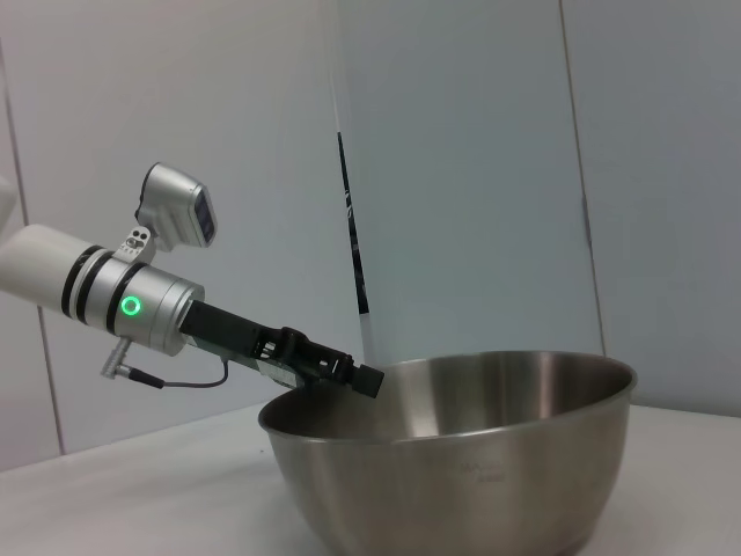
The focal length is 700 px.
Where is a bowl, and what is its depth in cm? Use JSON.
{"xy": [479, 454], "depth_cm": 32.6}
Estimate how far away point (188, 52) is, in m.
0.87
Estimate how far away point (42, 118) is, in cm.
76.8
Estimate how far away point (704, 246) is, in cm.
61.0
